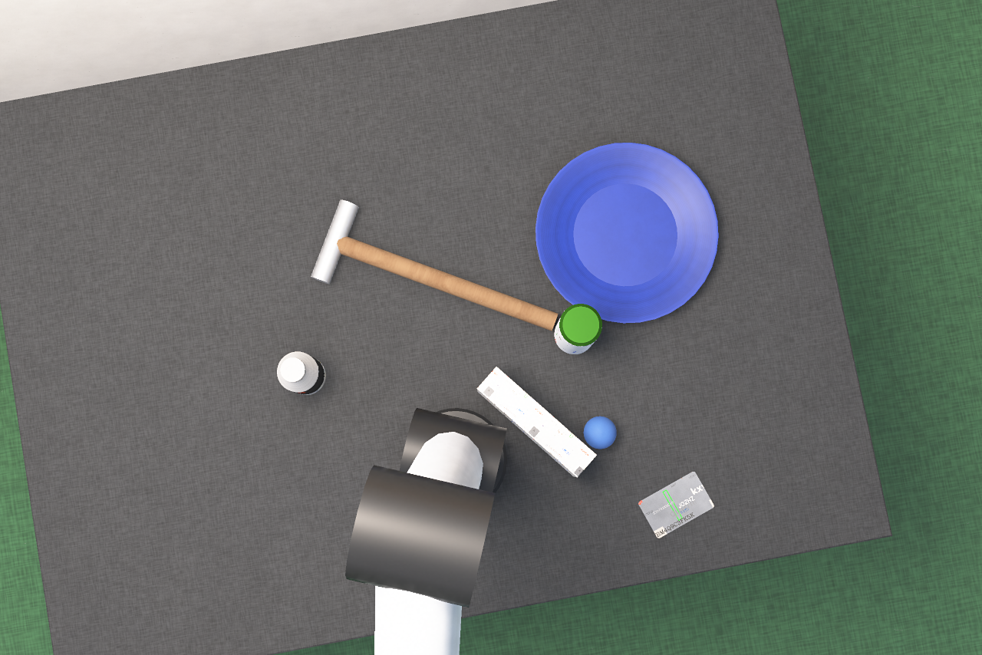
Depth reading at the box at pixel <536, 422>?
5.3 feet
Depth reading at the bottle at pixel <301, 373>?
5.2 feet
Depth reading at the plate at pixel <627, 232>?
5.7 feet
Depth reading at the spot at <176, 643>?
5.5 feet
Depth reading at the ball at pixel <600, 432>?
5.5 feet
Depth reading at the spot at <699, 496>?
5.6 feet
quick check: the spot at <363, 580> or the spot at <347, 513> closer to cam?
the spot at <363, 580>
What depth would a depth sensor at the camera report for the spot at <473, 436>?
4.9 feet
